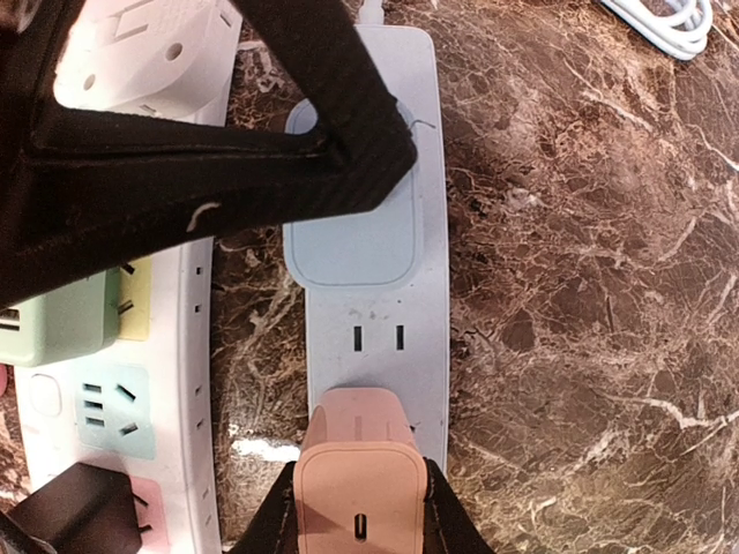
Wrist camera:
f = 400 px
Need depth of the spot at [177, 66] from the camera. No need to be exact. Roughly 3 inches.
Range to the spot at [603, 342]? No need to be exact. About 6 inches.
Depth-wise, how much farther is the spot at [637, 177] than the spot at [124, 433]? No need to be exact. That's about 2 inches.
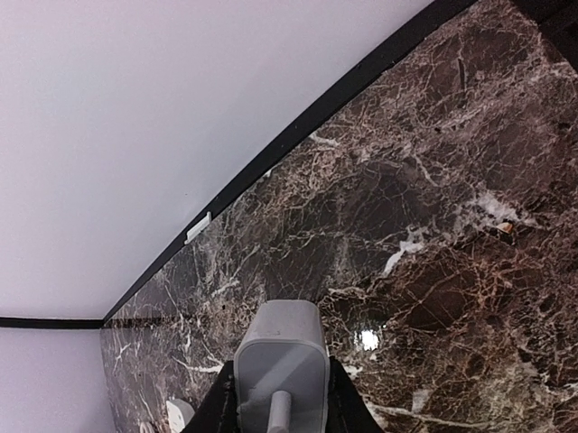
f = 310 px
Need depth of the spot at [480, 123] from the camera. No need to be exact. Roughly 4 inches.
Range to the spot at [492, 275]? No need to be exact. About 4 inches.
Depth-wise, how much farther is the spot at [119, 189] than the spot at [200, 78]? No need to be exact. That's about 3 inches.
